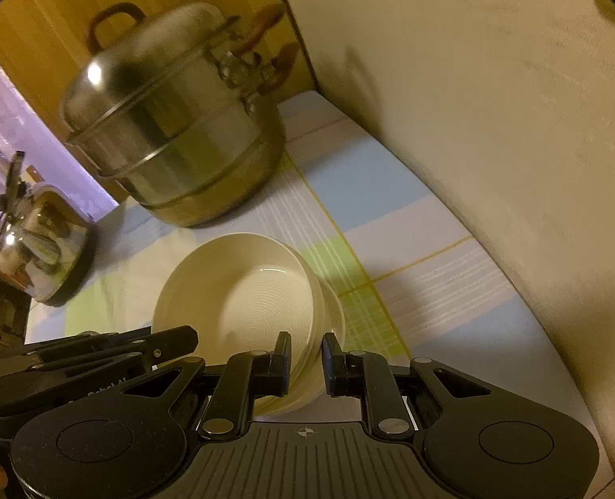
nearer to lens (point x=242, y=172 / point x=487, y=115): point x=487, y=115
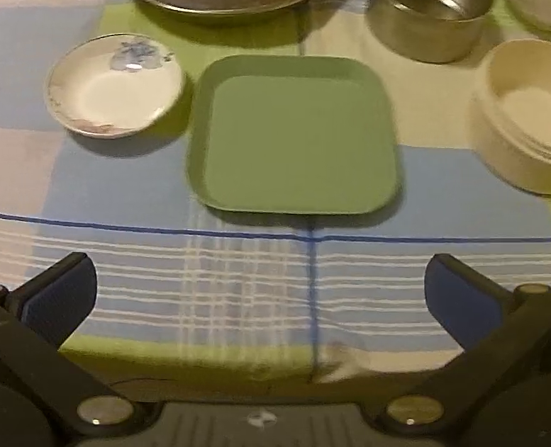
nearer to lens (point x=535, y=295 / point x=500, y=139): point x=535, y=295
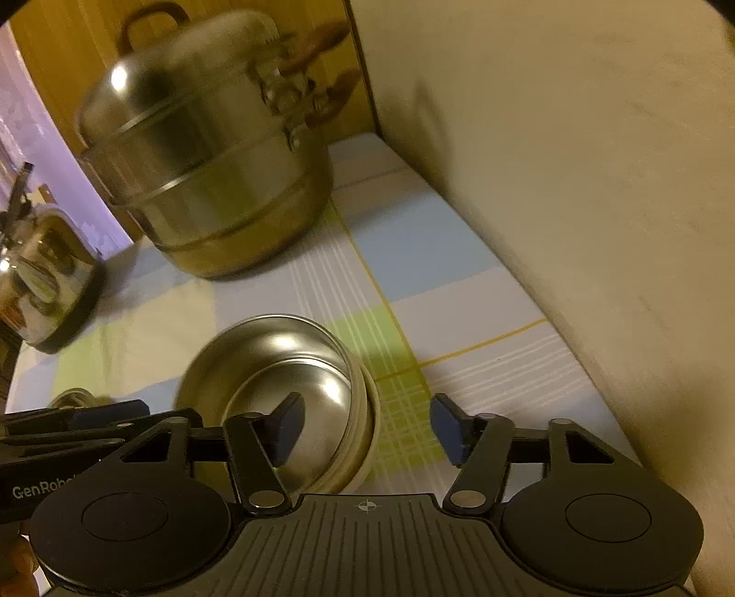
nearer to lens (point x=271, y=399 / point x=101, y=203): point x=271, y=399
